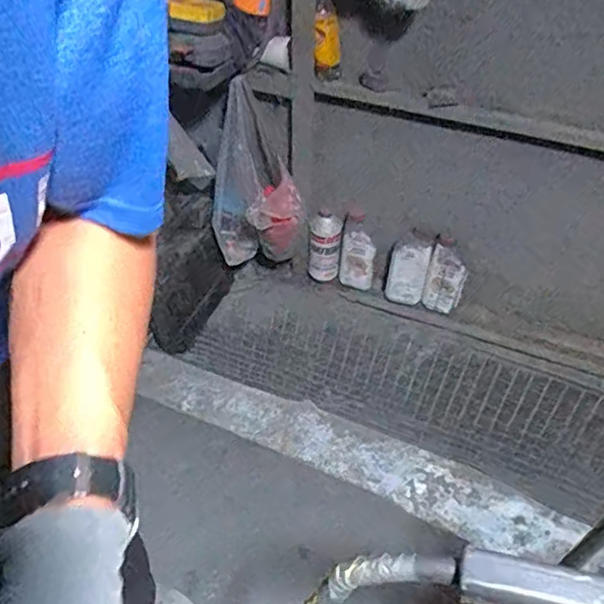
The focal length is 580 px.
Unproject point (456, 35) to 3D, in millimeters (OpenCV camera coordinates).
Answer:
(305, -527, 1147)

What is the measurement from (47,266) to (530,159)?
110.5 centimetres

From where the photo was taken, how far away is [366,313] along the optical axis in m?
1.503

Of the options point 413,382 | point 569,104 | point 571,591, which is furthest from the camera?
point 413,382

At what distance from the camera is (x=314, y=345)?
4.793ft

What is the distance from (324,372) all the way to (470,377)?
0.350 meters

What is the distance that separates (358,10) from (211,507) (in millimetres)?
1003

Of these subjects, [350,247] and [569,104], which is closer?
[569,104]

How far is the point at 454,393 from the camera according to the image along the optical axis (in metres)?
1.373

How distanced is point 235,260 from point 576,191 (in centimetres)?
79.7

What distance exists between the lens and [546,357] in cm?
142.3

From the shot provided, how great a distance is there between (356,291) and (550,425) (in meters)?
0.565

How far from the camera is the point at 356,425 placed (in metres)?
1.327

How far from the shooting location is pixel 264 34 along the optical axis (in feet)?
3.758

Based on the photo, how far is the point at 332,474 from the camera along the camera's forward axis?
1.231 meters

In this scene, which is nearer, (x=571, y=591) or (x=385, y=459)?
(x=571, y=591)

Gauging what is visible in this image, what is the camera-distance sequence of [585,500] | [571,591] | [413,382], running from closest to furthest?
[571,591], [585,500], [413,382]

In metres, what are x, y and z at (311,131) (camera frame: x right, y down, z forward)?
(0.021, -0.371, 1.258)

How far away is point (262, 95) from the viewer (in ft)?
4.018

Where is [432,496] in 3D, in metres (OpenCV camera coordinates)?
(0.271, 0.404, 1.207)

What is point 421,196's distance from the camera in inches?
52.10

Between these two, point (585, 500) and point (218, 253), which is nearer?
point (585, 500)

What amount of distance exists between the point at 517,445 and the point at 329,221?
2.193 feet
